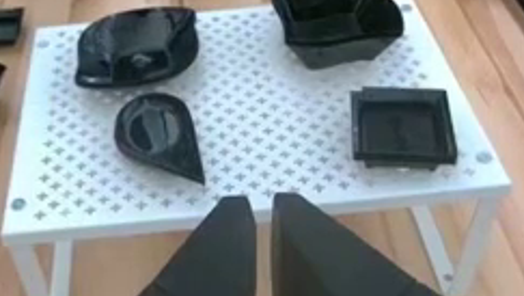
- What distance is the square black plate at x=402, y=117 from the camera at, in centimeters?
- Maybe 46 cm.
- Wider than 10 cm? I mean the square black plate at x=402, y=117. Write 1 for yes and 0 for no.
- 0
